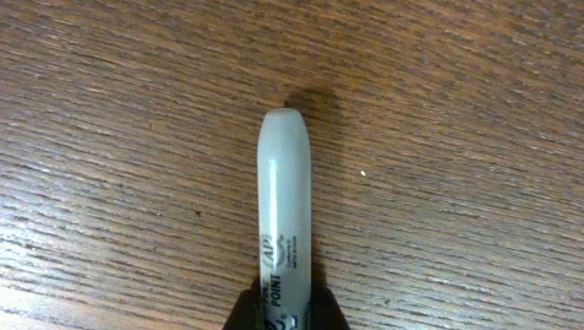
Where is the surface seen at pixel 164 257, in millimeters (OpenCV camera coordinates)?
(-30, 22, 94)

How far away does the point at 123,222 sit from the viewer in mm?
92

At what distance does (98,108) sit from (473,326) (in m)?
0.101

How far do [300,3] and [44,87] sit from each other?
0.056m

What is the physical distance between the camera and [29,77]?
0.083 meters

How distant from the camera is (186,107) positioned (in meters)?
0.084

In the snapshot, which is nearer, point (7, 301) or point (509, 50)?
point (509, 50)

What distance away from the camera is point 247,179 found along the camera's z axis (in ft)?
0.288

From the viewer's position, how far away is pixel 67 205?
0.299 ft

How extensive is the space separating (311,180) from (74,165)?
53 mm

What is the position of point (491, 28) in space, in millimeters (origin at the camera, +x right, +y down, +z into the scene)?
(39, -27, 78)

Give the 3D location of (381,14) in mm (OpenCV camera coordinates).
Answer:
(17, -29, 78)

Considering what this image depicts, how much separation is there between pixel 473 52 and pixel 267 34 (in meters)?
0.041

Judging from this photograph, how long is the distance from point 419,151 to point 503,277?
0.038 metres

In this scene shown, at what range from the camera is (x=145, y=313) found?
99 millimetres

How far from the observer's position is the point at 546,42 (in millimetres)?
78

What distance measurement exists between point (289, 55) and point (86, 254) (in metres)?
0.067

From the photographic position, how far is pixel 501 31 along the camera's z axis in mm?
78

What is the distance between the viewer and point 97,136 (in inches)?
3.40
